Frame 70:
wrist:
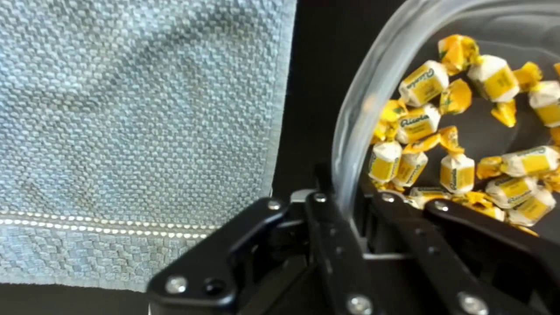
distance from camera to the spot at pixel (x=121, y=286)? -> About 0.244 m
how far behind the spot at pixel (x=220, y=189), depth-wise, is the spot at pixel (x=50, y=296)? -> About 0.051 m
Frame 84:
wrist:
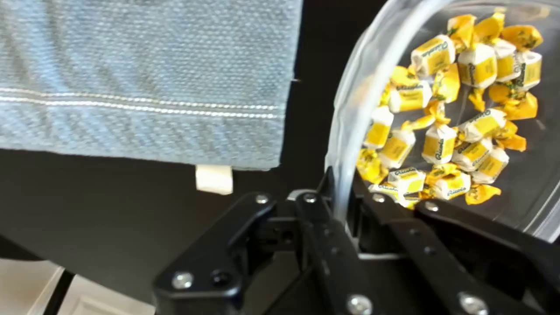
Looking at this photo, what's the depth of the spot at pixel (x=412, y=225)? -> About 0.102 m
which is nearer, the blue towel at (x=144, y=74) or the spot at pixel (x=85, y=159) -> The blue towel at (x=144, y=74)
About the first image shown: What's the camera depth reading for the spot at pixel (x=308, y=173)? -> About 0.203 m
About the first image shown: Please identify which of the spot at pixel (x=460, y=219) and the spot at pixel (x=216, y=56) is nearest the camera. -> The spot at pixel (x=460, y=219)
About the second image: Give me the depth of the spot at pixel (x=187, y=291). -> About 0.082 m
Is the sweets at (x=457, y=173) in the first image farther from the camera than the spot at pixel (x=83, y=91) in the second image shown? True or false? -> False
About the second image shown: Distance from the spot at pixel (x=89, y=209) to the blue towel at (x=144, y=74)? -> About 0.198 m
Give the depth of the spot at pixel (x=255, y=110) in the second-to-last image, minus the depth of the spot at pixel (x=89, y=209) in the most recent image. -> -0.189 m
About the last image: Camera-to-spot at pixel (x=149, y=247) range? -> About 0.408 m
